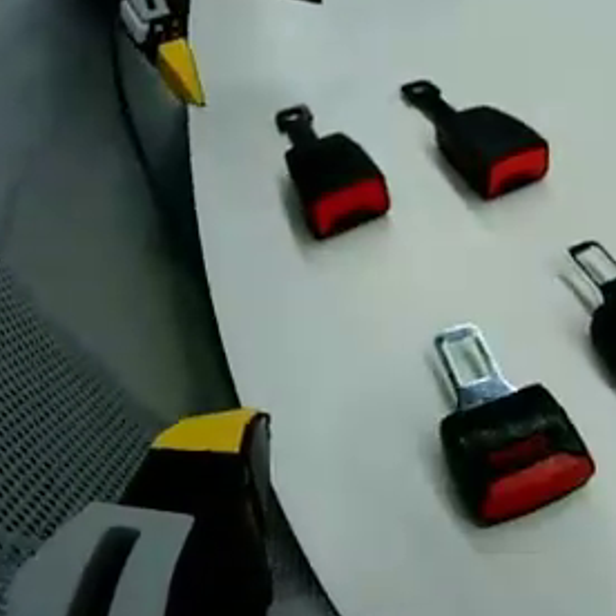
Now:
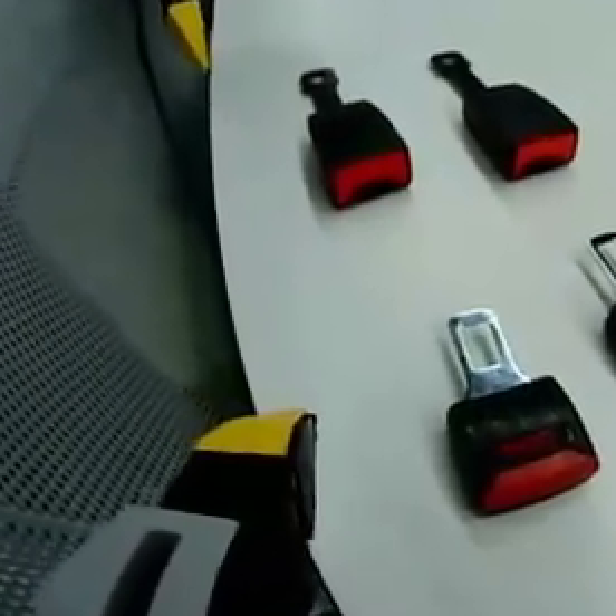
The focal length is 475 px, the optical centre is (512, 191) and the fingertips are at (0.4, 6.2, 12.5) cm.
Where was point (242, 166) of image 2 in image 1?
[226, 205]
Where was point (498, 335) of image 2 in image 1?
[484, 349]
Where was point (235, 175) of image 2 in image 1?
[220, 215]
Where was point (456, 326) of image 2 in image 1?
[442, 343]
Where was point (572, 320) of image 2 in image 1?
[556, 328]
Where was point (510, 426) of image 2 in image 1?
[500, 434]
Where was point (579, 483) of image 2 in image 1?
[576, 486]
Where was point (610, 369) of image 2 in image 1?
[598, 372]
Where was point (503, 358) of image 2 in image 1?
[490, 370]
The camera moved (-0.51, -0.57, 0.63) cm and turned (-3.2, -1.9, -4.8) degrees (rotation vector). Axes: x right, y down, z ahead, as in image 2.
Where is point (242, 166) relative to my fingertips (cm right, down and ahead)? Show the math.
Same point in image 1: (226, 205)
Lens distortion: too large to triangulate
Estimated depth ≈ 27.4 cm
Right of the camera ≈ -17.7 cm
Down from the camera ≈ -1.7 cm
Offset = (right, down, depth) - fingertips = (-17.7, -1.7, 27.4) - (0.4, 6.2, 12.5) = (-18.1, -7.9, 14.9) cm
Would closing now pinch that exact spot? no
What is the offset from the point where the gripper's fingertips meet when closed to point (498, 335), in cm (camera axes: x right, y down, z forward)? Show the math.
Same point in image 1: (484, 349)
Lens distortion: small
Without the rotation = (484, 349) rotated by (3.2, 1.9, 4.8) degrees = (488, 318)
Disparity in y = 318 - 335 = -17 px
Pixels from centre = 318 - 191 = 127 px
Depth = (focal length * move down - pixels from centre * move ahead) / disparity = (475 * (-0.57) - 127 * 0.63) / (-17) = (-270.75 - 80.01) / (-17) = -350.76 / (-17) = 20.6 cm
Right of the camera ≈ -0.6 cm
Down from the camera ≈ 6.5 cm
Offset = (right, down, depth) - fingertips = (-0.6, 6.5, 20.6) - (0.4, 6.2, 12.5) = (-1.0, 0.3, 8.1) cm
Would closing now pinch that exact spot? no
